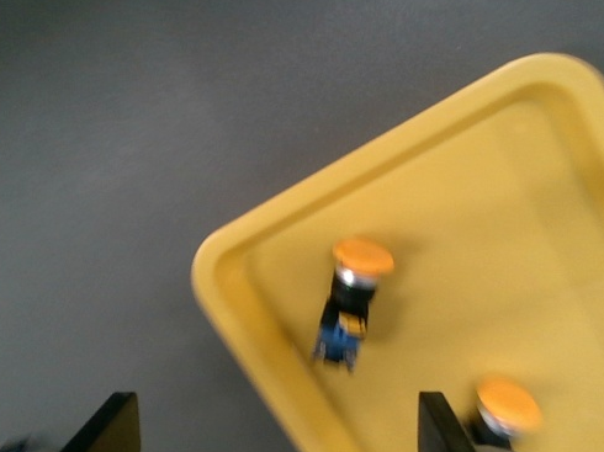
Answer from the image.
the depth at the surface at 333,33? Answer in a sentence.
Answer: Along the camera's viewing axis, the surface at 333,33 is 11.3 inches out.
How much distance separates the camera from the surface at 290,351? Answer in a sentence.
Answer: The surface at 290,351 sits 13.6 inches from the camera.
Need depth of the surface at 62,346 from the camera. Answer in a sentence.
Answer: The distance between the lens and the surface at 62,346 is 15.4 inches.
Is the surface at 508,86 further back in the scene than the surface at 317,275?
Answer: No
